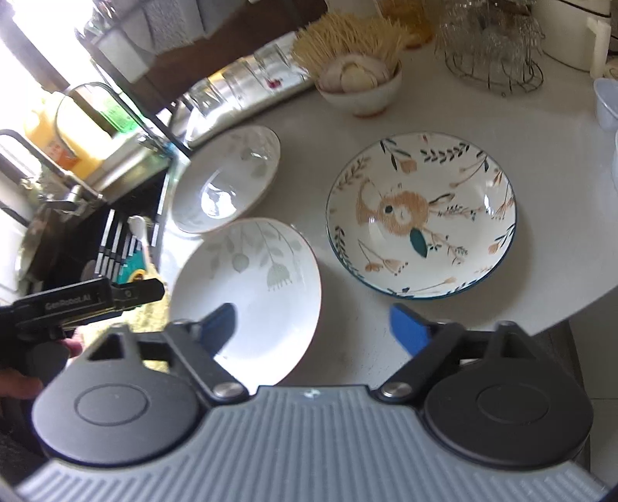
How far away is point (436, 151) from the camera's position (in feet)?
0.849

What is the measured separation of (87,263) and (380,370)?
992 mm

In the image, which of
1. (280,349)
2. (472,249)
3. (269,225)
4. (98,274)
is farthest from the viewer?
(98,274)

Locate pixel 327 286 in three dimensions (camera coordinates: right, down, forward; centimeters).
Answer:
(1.4, 4.9, 26.8)

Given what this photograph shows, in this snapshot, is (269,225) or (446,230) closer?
(446,230)

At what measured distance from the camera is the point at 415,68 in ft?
1.240

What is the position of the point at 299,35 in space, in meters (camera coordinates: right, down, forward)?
(-0.018, -0.270, 0.315)

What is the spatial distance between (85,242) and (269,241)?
77.5cm

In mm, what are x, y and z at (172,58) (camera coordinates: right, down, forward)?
(-235, -296, 367)

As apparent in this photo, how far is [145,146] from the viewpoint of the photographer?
561 millimetres

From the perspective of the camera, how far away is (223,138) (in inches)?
16.13

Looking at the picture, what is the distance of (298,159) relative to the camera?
366 millimetres

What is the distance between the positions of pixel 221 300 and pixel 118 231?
1.497ft

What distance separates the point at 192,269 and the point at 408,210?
0.246 metres

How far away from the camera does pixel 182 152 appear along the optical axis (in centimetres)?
46.6

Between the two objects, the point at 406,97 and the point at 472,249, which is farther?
the point at 406,97

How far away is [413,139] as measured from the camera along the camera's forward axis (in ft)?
0.878

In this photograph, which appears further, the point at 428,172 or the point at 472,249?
the point at 428,172

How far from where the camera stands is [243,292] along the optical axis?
0.974ft

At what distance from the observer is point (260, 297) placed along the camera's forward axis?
0.287m

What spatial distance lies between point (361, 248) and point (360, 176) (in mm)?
76

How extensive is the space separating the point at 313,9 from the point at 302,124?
21.7 centimetres

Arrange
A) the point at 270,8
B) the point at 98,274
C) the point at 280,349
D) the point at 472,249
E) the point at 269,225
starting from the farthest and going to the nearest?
the point at 98,274 > the point at 270,8 > the point at 269,225 > the point at 280,349 > the point at 472,249
